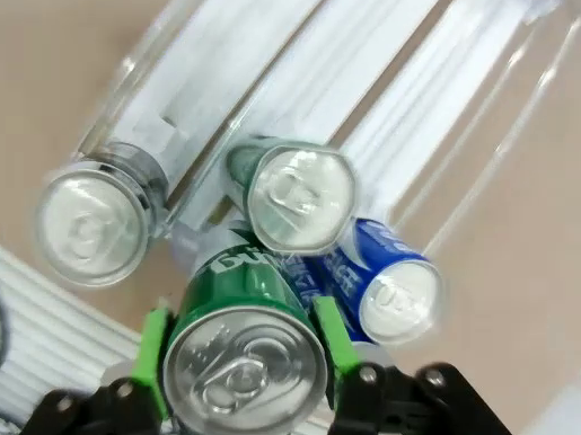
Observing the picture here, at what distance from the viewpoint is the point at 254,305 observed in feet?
0.362

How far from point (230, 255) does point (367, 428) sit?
0.093m

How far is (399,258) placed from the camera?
205mm

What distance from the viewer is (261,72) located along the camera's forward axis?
0.934 ft

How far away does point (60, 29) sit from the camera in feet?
0.815

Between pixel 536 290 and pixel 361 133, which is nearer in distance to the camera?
pixel 361 133

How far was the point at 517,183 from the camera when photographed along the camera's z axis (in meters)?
0.373

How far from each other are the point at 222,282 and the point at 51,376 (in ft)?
1.728

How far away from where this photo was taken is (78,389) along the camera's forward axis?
50.5 cm

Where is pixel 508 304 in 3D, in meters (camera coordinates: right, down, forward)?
(0.252, 0.101, 0.422)

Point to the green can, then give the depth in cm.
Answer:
(243, 360), 11.1 cm

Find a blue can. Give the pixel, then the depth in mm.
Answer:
(394, 292), 206 mm

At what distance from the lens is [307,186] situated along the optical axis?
0.176 metres

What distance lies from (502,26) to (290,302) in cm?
33.7

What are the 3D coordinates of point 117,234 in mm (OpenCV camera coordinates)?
(-72, 7, 161)

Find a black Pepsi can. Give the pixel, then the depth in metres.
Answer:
(95, 229), 0.159 metres

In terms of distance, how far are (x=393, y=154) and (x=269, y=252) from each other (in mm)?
187

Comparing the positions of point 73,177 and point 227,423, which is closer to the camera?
point 227,423

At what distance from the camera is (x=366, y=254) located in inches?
8.74
